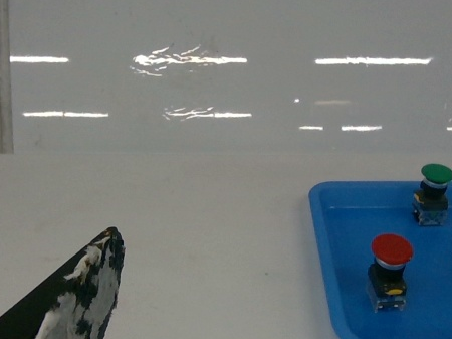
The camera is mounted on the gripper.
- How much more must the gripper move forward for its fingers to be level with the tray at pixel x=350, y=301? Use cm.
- 20 cm ahead.
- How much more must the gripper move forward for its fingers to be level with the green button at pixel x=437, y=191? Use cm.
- 32 cm ahead.
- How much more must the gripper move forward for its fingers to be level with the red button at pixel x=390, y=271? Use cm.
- 19 cm ahead.
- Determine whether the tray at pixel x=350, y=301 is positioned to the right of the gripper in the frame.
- yes
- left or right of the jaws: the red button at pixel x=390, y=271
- Right!
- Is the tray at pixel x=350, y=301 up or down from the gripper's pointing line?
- Go down.
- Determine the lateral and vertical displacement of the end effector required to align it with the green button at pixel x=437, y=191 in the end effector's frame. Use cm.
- Shift 21 cm right and 23 cm down.
